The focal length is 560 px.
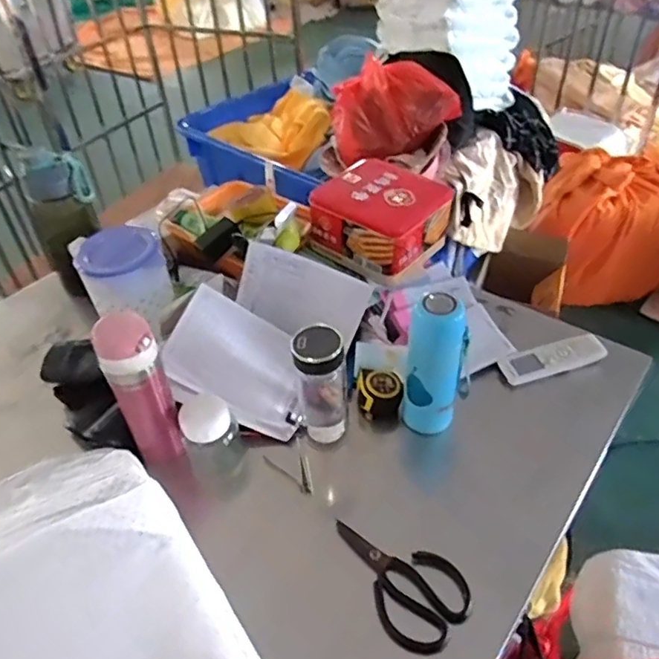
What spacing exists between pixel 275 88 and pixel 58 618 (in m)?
1.731

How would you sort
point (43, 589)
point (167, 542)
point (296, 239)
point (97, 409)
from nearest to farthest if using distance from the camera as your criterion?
point (43, 589), point (167, 542), point (97, 409), point (296, 239)

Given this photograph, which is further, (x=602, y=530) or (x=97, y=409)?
(x=602, y=530)

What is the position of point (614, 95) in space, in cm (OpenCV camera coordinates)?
(121.4, -99.9, 241.5)

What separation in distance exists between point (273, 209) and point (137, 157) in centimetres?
181.5

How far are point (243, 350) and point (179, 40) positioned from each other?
84.88 inches

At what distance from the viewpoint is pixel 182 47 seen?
2487 mm

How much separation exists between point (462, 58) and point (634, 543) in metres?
1.292

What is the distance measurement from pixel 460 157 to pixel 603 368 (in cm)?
70.1

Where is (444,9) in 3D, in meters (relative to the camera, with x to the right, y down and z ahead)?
(0.276, -0.768, 1.356)

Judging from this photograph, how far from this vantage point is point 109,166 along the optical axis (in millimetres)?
2453

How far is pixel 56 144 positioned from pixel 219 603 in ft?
4.667

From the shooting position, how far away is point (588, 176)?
1820mm

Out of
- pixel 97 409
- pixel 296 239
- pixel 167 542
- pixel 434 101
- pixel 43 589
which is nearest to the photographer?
pixel 43 589

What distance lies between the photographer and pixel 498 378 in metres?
0.856

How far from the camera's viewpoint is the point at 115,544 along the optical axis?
486 millimetres

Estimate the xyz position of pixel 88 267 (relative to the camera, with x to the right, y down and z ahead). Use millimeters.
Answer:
(-353, -90, 826)

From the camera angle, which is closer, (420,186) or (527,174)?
(420,186)

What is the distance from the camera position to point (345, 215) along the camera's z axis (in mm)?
905

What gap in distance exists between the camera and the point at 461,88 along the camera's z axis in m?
1.289

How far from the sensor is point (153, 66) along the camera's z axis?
8.475 feet

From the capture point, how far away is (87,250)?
0.844 metres
